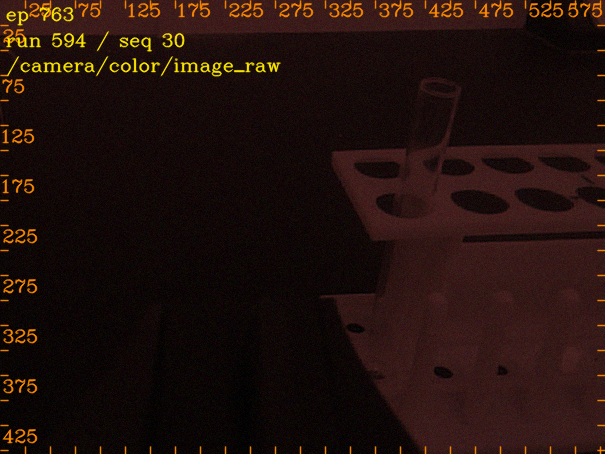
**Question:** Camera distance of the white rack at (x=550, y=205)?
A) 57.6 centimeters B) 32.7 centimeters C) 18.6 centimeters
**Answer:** B

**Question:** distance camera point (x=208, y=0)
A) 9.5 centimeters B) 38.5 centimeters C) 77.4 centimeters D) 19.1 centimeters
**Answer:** C

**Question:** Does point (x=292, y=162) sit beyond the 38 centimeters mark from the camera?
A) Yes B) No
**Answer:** A

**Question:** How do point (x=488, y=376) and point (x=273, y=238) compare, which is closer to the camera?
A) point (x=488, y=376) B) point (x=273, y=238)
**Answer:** A

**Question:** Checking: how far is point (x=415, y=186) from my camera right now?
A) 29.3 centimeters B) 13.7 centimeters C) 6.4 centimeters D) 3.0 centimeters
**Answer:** A

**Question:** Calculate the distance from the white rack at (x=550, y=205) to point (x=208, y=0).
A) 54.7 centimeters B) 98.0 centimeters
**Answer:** A

